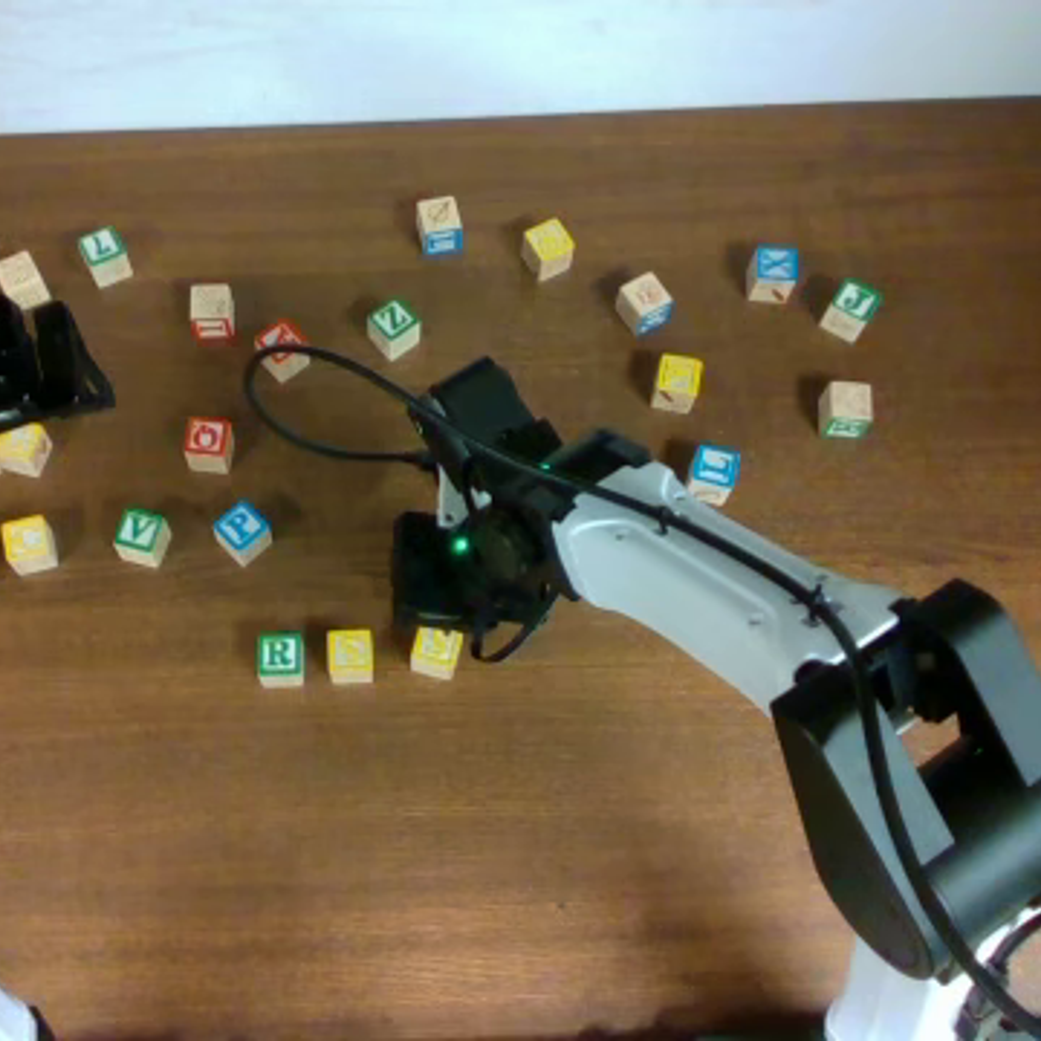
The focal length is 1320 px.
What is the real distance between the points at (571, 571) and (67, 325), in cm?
31.4
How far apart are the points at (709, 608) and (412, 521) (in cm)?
29.7
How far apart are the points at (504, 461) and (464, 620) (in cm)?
14.0
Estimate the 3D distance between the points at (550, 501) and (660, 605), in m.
0.082
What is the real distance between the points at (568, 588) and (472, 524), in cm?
13.1
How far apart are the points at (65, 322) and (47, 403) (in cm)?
5.0
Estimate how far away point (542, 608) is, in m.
0.837
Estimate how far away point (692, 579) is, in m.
0.561
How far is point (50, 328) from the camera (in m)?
0.741
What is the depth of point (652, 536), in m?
0.595
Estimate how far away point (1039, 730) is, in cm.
48.5
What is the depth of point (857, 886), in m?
0.501
